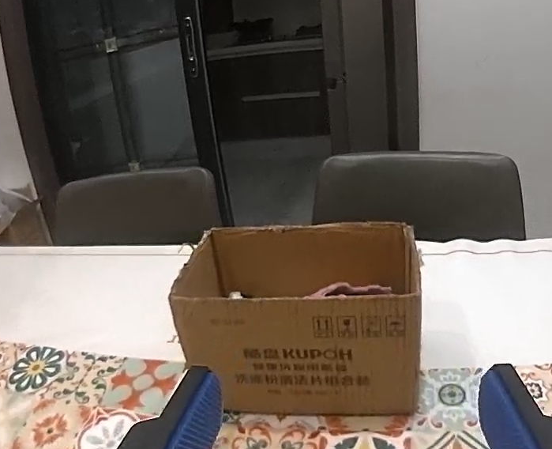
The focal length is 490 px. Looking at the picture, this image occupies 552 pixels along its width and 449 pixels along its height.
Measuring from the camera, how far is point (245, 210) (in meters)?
2.773

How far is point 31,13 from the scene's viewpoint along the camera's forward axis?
1677 millimetres

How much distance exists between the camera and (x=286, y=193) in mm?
2907

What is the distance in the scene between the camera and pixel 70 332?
2.227 feet

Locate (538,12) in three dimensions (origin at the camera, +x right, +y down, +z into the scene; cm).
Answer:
(77.5, -66.4, 122.8)

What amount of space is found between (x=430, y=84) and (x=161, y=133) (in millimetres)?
1017

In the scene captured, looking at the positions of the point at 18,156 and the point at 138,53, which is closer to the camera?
the point at 138,53

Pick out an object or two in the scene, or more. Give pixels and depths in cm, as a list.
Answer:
- box (298, 323): 42.4 cm

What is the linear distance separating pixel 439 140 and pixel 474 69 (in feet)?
0.852

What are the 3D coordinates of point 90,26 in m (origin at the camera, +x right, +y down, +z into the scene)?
(-0.738, -0.758, 1.683)

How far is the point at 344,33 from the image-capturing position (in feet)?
5.345

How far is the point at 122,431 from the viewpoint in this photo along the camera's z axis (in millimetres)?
494

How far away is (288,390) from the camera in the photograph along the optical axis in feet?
1.528

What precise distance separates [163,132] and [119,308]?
4.046 feet

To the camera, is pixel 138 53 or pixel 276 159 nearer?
pixel 138 53

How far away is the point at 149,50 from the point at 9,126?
70.5cm

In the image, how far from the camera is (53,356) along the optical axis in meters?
0.631

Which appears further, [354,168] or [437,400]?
[354,168]
